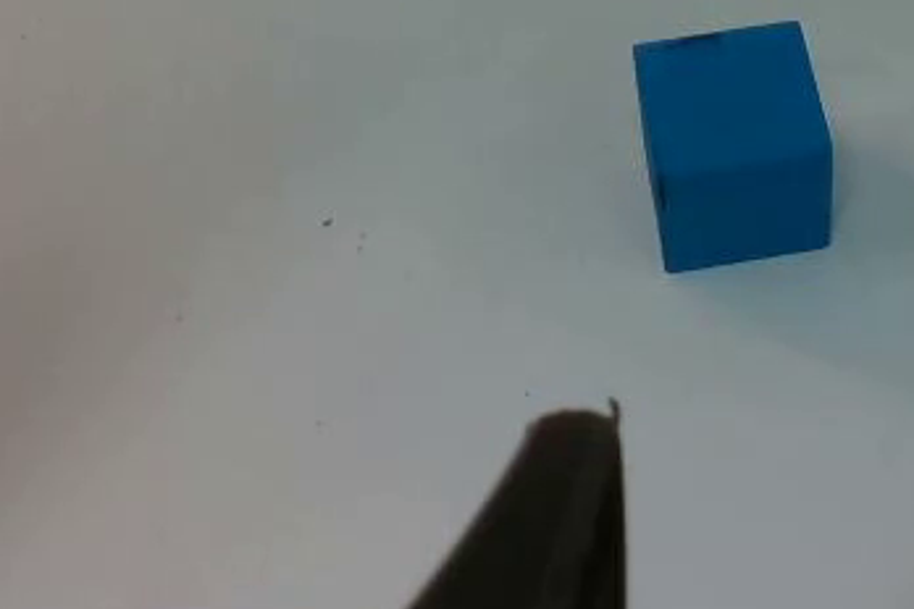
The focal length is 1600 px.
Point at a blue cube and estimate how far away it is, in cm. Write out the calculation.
Position in the image: (736, 132)
Opposite edges: (719, 33), (756, 256)
Apparent size = √((756 - 719)² + (256 - 33)²) = 226 px
Actual size ≈ 6.6 cm
Depth = focal length × actual size / apparent size = 1600 × 6.6 / 226 = 46.7 cm
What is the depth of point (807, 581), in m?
0.404
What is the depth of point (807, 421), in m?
0.433
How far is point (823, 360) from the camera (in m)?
0.446
